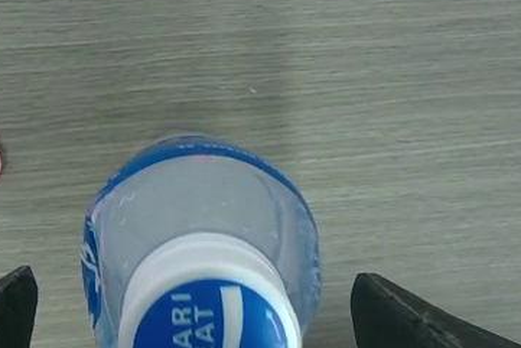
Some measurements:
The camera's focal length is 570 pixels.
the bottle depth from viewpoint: 9 centimetres
